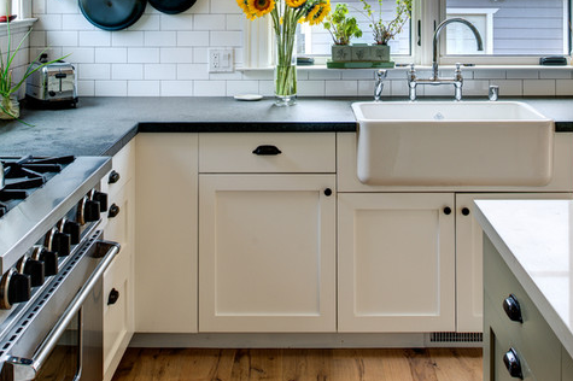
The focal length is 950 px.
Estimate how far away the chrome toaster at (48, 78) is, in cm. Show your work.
Edges: (43, 54), (43, 107)
True size: about 21.4 cm
Apparent size = 107 - 54 = 53 px
Depth = focal length * true size / apparent size = 950 * 21.4 / 53 = 383.6 cm
